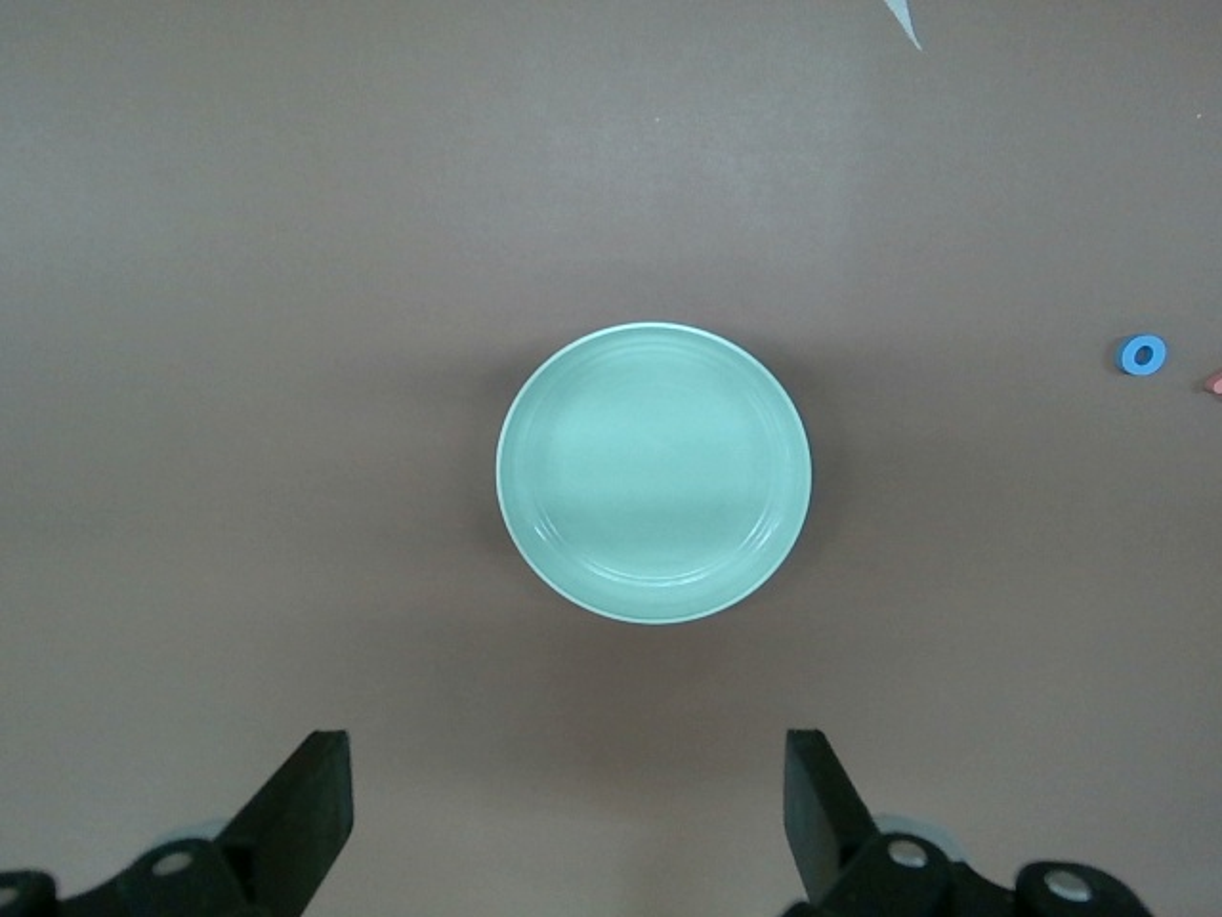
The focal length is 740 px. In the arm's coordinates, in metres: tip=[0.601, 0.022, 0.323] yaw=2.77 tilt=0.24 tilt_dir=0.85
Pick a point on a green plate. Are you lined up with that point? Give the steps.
Green plate: at (655, 453)
Going straight down, the gripper lands at: (642, 406)
Error right in the image: about 0.009 m
Error up in the image: about -0.031 m
Image right, in the arm's axes = (cos(yaw), sin(yaw)) = (cos(2.77), sin(2.77)) = (-0.932, 0.363)
Image up, in the arm's axes = (-sin(yaw), cos(yaw)) = (-0.363, -0.932)
Move = error right * image right + error up * image up = 0.009 * (-0.932, 0.363) + (-0.031) * (-0.363, -0.932) = (0.003, 0.032) m
Target = tip + move = (0.601, 0.022) + (0.003, 0.032) = (0.604, 0.054) m
Distance to move = sqrt(0.003^2 + 0.032^2) = 0.032 m
Lined up (within 0.02 m)? 0.032 >= 0.02, so no
